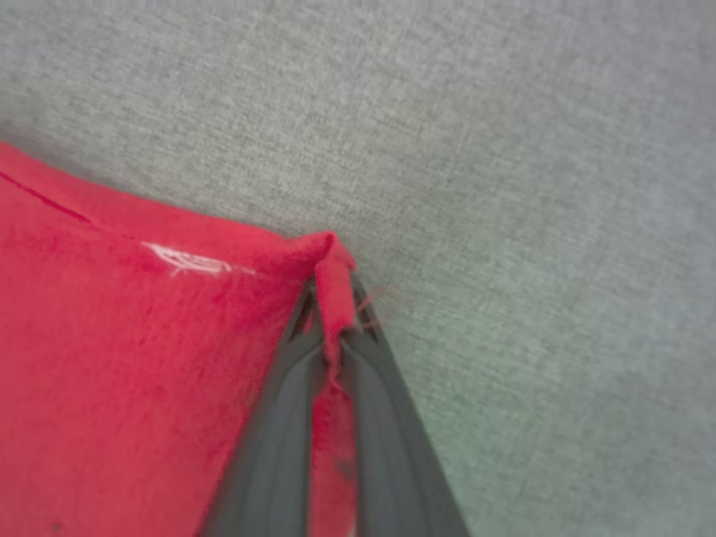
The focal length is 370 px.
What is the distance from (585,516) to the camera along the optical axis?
0.377 feet

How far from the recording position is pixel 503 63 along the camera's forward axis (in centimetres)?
9.9

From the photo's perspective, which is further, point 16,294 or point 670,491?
point 670,491

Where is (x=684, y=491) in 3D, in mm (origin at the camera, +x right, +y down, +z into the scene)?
(104, 71, 119)

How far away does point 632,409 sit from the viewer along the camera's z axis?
113mm

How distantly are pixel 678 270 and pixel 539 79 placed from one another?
69 millimetres

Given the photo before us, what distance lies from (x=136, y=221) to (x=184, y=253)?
1.4 cm

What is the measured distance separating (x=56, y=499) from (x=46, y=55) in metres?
0.117

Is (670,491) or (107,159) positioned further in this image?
(670,491)

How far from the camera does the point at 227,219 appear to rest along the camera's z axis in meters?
0.091

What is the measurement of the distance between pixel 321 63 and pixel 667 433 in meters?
0.149

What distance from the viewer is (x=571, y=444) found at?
0.111m

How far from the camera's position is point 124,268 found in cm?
8.6

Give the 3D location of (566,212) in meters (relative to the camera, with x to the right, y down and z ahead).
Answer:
(0.057, -0.016, 0.104)

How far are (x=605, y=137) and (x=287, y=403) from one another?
0.359 ft

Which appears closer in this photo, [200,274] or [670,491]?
[200,274]

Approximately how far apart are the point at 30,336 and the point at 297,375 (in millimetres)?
73

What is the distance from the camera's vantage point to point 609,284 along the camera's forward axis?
108mm

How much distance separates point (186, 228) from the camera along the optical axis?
0.087 meters

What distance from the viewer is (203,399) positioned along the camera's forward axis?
0.300ft

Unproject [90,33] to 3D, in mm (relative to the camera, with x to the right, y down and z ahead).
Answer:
(-68, -60, 84)
